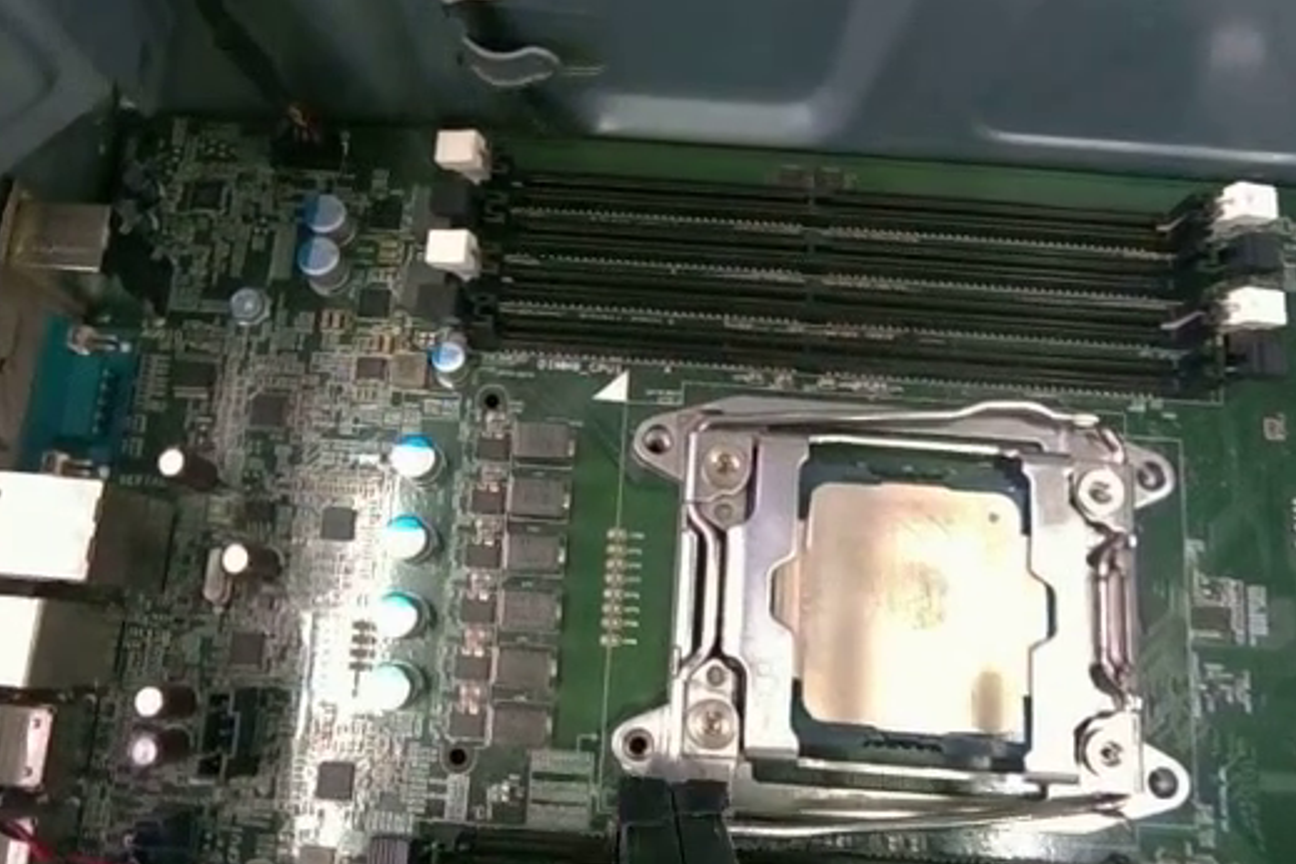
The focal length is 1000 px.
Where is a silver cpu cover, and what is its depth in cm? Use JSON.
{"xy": [907, 620], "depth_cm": 17.5}
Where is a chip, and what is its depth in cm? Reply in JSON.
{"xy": [338, 775], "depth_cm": 17.6}
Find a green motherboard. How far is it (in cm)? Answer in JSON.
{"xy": [1274, 558], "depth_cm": 18.5}
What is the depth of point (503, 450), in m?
0.187
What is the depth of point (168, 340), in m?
0.193
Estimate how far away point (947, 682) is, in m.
0.172
